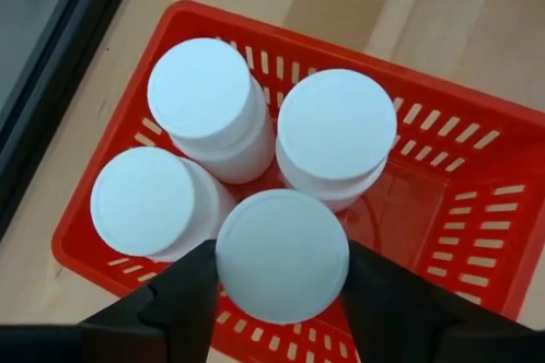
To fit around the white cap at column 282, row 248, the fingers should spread 3 centimetres.
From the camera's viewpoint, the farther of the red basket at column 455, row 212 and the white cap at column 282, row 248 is the red basket.
